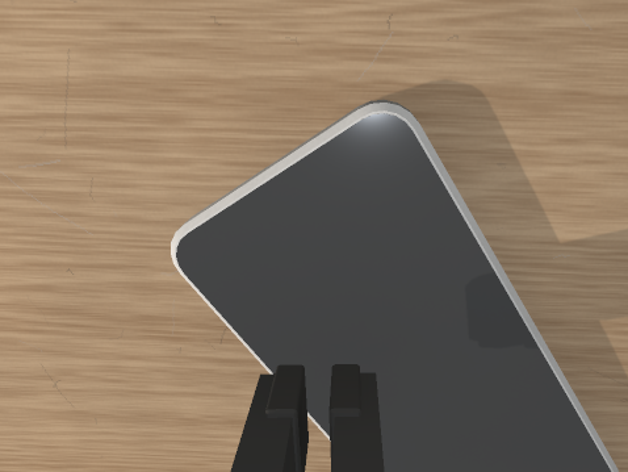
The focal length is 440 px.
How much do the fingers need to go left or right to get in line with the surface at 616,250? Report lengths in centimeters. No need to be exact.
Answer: Right by 7 cm.
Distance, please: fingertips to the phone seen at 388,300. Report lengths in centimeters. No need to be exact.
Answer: Approximately 3 cm.
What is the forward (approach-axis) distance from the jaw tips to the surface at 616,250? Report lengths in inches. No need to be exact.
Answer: Approximately 1 in.
